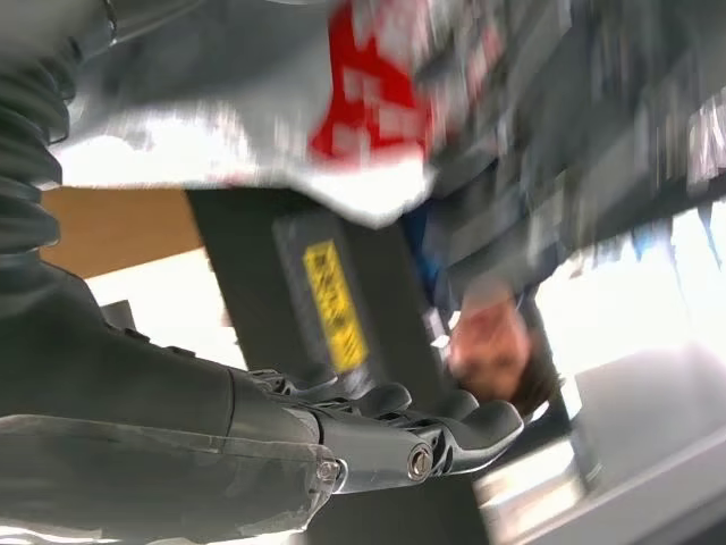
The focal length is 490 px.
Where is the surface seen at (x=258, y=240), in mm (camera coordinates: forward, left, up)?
(378, 80, 25)

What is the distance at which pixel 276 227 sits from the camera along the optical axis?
381 millimetres

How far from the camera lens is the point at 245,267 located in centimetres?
37.4

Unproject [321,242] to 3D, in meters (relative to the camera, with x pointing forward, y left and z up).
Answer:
(0.387, 0.032, 0.023)

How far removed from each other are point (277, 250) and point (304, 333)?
67 millimetres

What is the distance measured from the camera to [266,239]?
0.379 meters

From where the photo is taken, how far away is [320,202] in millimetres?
389

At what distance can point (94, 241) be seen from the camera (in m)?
0.403

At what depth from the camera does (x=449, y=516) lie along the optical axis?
0.373 metres

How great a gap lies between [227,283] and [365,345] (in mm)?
115

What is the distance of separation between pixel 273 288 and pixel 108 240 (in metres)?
0.146

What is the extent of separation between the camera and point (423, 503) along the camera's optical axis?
37.0 cm

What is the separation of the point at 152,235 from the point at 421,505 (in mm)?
304

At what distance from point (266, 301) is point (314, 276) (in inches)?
1.63

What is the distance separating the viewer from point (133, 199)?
0.402 metres

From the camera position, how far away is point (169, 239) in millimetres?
411

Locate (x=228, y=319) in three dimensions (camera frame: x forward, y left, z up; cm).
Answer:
(36.8, 9.9, -3.5)
